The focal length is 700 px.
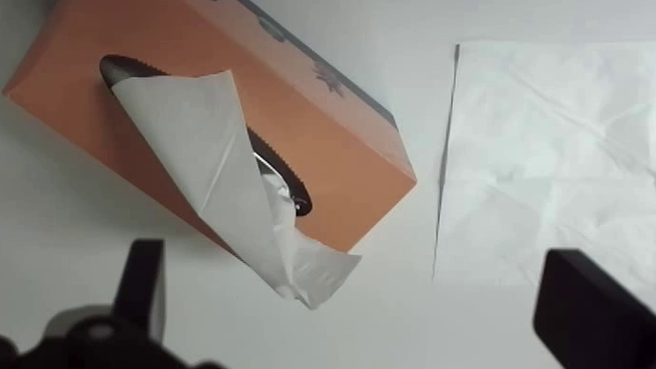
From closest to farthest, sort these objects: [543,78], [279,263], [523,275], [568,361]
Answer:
[568,361] → [279,263] → [543,78] → [523,275]

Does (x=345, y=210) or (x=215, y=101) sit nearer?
(x=215, y=101)

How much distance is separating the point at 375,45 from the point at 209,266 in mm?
235

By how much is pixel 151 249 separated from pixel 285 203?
0.257 m

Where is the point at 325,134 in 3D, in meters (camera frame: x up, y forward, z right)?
(0.030, 0.418, -0.002)

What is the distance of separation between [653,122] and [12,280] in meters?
0.544

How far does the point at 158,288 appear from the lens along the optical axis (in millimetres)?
136

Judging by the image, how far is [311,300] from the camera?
370 millimetres

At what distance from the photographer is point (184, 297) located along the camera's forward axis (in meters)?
0.616

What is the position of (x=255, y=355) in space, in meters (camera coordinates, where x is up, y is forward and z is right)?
(-0.159, 0.645, -0.068)

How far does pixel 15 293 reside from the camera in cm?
60.8

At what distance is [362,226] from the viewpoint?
447 millimetres

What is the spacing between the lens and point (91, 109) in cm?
40.3

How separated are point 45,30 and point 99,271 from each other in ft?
0.905

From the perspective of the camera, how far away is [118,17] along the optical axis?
1.248ft

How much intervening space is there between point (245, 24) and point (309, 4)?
90 mm

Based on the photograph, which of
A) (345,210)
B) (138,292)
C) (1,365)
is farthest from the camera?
(345,210)

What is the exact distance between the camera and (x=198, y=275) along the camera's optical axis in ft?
1.989

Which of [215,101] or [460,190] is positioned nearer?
[215,101]

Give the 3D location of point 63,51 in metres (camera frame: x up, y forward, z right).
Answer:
(0.077, 0.387, -0.153)

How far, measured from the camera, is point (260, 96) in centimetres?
40.5

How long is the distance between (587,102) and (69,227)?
0.425m

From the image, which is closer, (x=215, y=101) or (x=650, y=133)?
(x=215, y=101)
